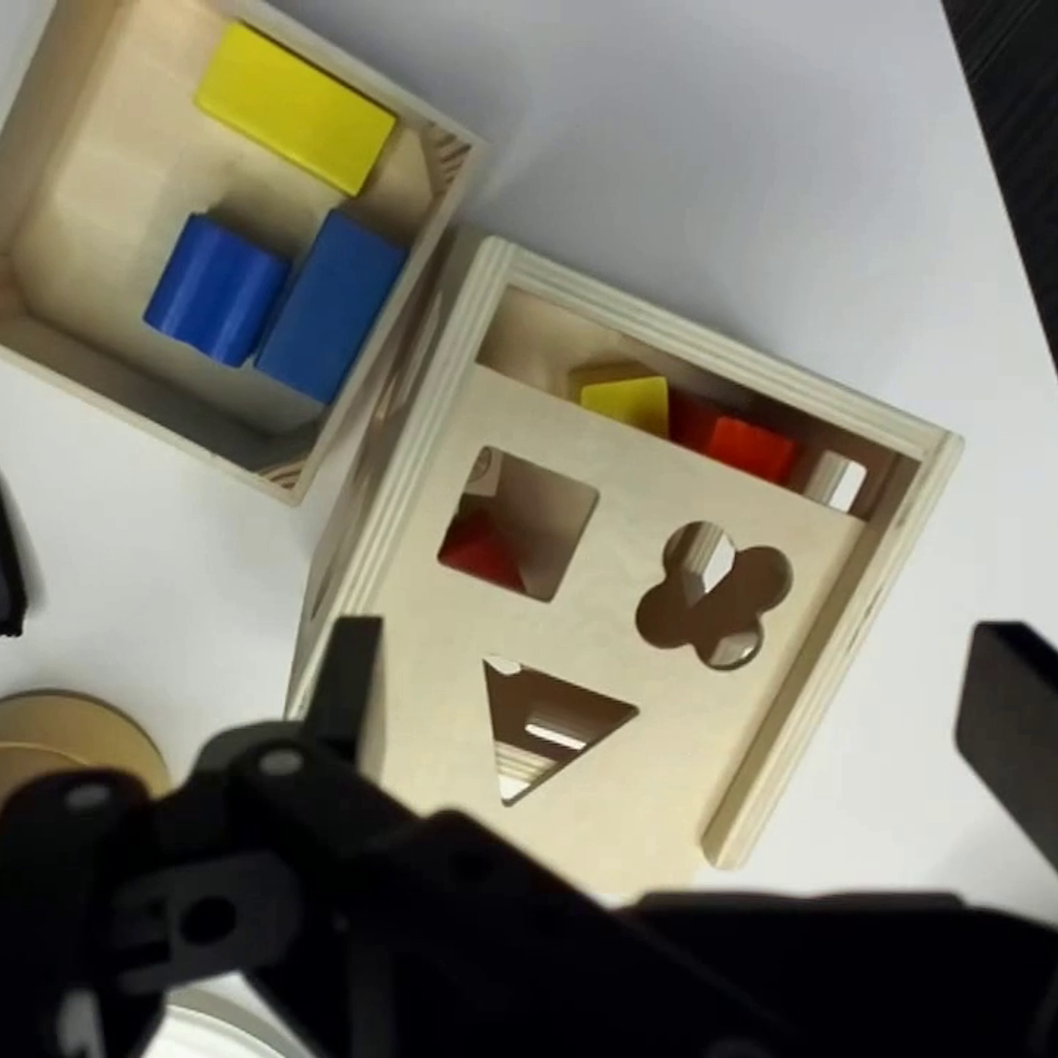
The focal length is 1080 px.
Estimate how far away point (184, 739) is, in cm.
44.4
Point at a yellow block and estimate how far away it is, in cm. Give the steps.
Position in the image: (271, 93)
Opposite edges: (211, 60), (377, 156)
Size in pixels = √((377 − 211)² + (156 − 60)²) = 192 px
Physical size ≈ 6.0 cm
Depth = focal length × physical size / size in pixels = 1080 × 6.0 / 192 = 33.8 cm
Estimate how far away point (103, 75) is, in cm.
37.1
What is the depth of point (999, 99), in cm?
119.6
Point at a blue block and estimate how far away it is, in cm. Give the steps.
Position in the image: (218, 288)
Opposite edges: (191, 344), (244, 238)
Size in pixels = √((244 − 191)² + (344 − 238)²) = 119 px
Physical size ≈ 4.0 cm
Depth = focal length × physical size / size in pixels = 1080 × 4.0 / 119 = 36.3 cm
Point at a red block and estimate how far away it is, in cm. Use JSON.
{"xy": [714, 428], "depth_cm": 35.6}
